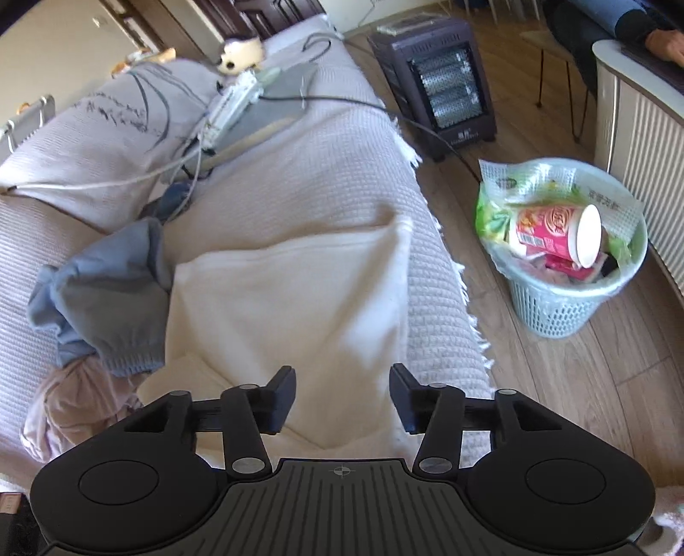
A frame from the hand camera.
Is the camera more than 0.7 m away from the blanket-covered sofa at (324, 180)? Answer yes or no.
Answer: no
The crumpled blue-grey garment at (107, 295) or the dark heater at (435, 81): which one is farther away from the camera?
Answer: the dark heater
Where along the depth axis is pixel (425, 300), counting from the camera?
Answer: about 28.7 cm
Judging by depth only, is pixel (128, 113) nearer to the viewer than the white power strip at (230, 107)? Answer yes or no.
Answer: no
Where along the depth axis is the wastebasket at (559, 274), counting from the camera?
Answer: about 36.4 cm
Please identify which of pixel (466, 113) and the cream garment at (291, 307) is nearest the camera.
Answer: the cream garment at (291, 307)
